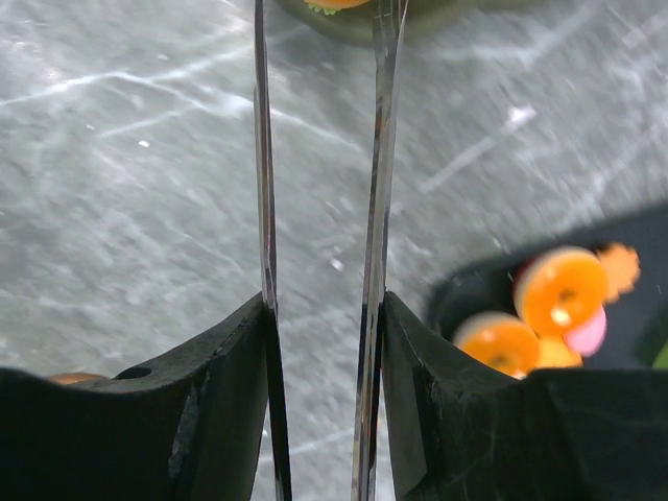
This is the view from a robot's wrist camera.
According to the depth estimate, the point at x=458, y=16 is 257 mm from the camera.
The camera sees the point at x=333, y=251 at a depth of 283 mm.
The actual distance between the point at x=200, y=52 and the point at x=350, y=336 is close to 210 mm.
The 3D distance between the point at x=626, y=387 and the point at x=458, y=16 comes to 279 mm.
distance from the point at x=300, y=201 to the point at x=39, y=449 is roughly 242 mm
